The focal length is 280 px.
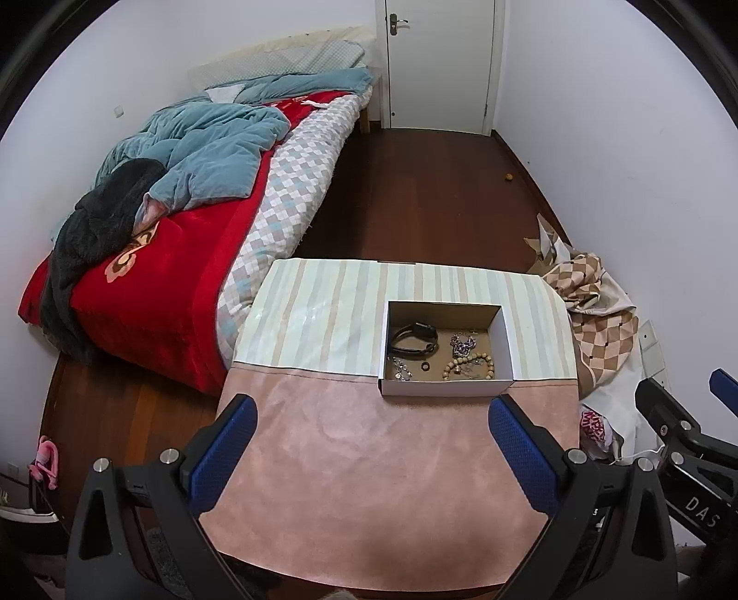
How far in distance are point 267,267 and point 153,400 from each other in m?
0.793

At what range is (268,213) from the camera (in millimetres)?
612

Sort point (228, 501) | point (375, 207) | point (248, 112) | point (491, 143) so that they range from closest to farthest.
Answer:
1. point (228, 501)
2. point (248, 112)
3. point (375, 207)
4. point (491, 143)

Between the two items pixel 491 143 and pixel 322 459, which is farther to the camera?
pixel 491 143

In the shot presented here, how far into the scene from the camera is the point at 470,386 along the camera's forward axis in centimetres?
34.2

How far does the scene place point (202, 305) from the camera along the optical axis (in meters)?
0.444

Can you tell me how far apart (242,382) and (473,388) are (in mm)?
347

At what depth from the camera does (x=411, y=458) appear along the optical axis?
343mm

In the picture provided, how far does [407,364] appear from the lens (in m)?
0.418

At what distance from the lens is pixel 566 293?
0.695 metres

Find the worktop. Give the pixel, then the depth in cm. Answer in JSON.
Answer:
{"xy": [360, 462], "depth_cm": 34.3}

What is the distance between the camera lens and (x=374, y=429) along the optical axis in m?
0.369

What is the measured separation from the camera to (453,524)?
28.5cm

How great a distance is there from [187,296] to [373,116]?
7.099 ft

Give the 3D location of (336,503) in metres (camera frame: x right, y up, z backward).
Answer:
(-0.045, -0.252, -0.311)

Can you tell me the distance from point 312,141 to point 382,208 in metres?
0.568

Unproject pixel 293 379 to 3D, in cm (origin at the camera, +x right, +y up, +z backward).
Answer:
(-11.9, -10.1, -41.4)

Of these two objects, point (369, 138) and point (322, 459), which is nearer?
point (322, 459)
